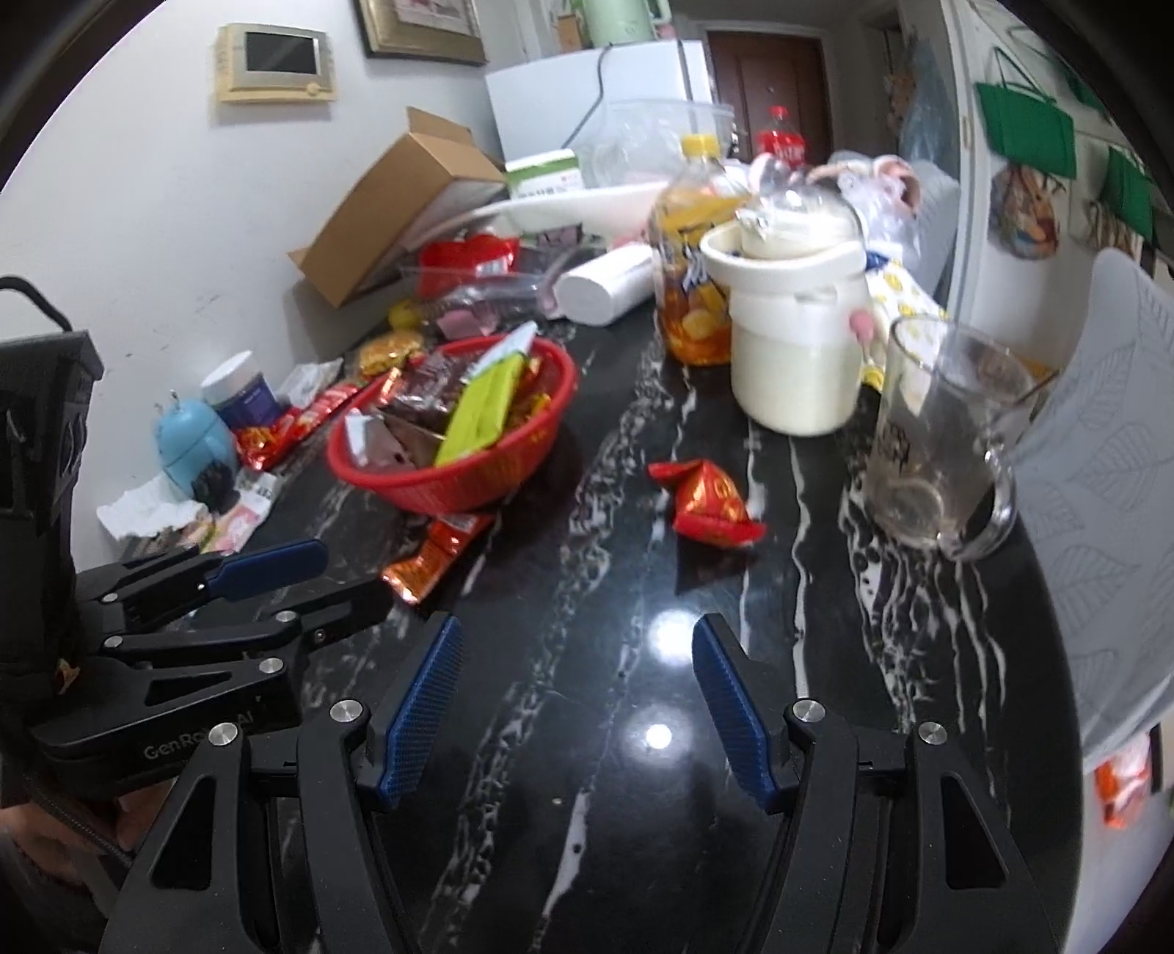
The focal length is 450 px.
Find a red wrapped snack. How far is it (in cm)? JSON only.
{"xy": [712, 500], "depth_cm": 21.7}
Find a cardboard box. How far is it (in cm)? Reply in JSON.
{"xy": [397, 206], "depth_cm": 39.9}
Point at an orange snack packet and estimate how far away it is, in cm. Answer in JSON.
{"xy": [434, 555], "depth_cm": 24.9}
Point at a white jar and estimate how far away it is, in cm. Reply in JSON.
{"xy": [797, 331], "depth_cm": 22.2}
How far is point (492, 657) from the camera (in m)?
0.213
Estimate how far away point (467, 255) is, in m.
0.515
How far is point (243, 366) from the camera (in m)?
0.384
